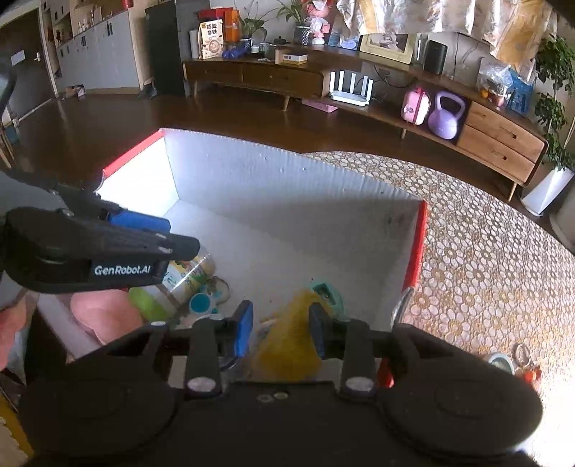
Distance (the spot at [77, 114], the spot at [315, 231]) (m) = 3.34
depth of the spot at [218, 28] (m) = 1.48
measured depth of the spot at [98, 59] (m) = 2.01
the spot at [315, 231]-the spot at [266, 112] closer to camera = spot at [315, 231]
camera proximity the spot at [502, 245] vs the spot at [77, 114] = spot at [502, 245]
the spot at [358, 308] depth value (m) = 0.24
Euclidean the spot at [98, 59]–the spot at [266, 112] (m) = 2.47
